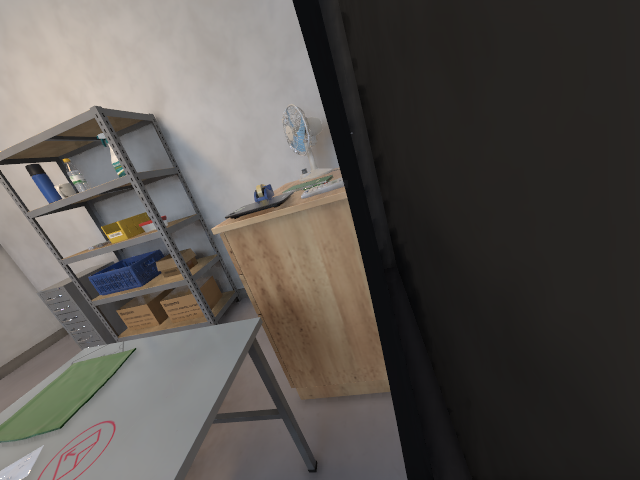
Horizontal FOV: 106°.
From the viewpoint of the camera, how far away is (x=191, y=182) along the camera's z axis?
1.794 m

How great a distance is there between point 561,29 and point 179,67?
1.985 m

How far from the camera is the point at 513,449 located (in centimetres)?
29.4

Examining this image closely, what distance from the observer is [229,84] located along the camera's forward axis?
4.997ft

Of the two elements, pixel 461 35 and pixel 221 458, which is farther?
pixel 221 458

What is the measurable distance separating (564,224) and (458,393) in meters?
0.600

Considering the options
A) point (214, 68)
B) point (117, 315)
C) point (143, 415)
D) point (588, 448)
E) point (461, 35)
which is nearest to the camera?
point (588, 448)

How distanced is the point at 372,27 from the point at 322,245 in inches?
21.68

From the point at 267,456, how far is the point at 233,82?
1.907 meters

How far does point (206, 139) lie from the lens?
65.57 inches

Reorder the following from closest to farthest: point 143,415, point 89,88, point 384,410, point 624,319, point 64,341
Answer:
point 624,319
point 143,415
point 384,410
point 89,88
point 64,341

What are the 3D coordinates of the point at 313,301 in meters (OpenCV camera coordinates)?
(-0.023, 0.216, 0.857)

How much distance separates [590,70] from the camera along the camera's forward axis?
0.326 feet

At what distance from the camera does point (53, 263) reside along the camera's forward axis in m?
2.257

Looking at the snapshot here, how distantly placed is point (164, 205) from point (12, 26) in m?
1.373

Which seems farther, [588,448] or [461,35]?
[461,35]

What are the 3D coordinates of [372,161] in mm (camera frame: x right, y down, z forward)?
(341, -510, 1584)

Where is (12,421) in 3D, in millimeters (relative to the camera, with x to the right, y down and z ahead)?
(-675, 399, 536)

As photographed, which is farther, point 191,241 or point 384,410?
point 191,241

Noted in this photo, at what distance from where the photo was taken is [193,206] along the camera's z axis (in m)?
1.839

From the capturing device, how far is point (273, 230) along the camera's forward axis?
77.5 centimetres

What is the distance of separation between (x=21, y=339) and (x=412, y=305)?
11.198ft

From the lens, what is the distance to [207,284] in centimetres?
189.0
